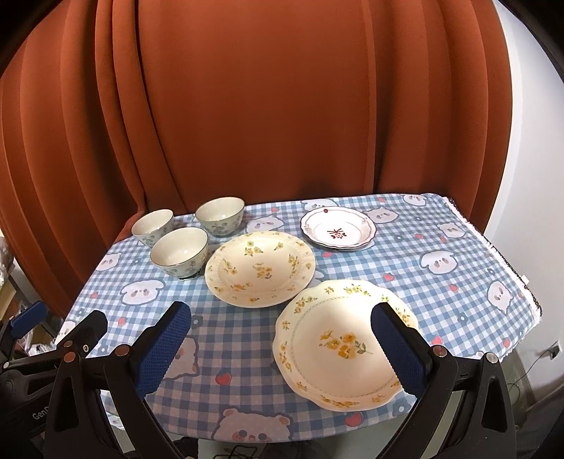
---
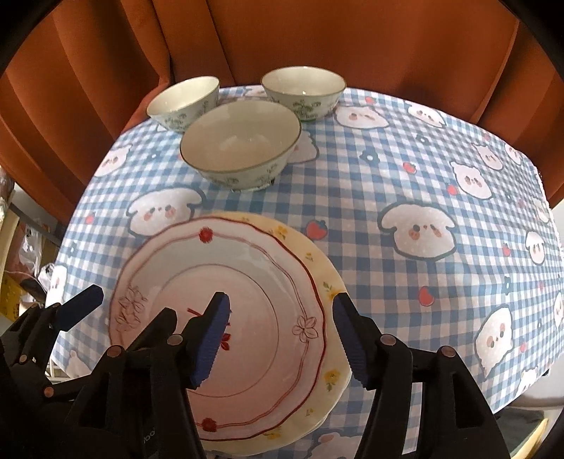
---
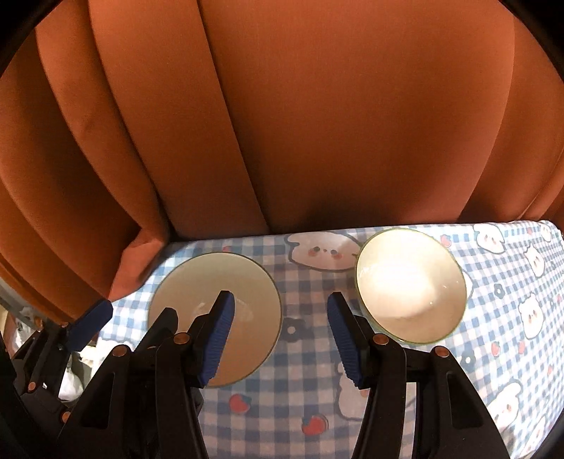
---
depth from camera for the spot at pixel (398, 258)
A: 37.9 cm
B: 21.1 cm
B
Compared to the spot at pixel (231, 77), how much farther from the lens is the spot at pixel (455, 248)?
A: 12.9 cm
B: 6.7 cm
A
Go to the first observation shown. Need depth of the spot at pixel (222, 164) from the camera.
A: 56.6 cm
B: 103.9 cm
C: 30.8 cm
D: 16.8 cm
A
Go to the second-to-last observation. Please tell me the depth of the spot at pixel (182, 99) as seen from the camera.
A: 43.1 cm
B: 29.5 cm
B
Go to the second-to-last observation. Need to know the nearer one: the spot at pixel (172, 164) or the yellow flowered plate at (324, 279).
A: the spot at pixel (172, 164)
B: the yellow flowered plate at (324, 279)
B
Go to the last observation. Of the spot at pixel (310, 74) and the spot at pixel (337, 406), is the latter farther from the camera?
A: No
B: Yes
B
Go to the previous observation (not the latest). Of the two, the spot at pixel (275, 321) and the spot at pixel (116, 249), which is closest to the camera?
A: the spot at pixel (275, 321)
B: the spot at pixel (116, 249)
A
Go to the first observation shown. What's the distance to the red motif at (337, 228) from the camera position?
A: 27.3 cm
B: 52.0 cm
B
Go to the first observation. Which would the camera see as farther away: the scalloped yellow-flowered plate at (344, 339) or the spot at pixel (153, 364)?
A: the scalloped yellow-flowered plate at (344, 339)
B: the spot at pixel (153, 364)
A
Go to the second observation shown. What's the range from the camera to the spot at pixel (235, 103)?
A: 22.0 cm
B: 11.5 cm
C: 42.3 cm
A
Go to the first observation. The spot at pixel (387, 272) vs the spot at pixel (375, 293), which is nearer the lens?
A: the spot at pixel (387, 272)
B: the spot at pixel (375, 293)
B
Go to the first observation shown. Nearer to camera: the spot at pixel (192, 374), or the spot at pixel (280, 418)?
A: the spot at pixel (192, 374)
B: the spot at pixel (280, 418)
B
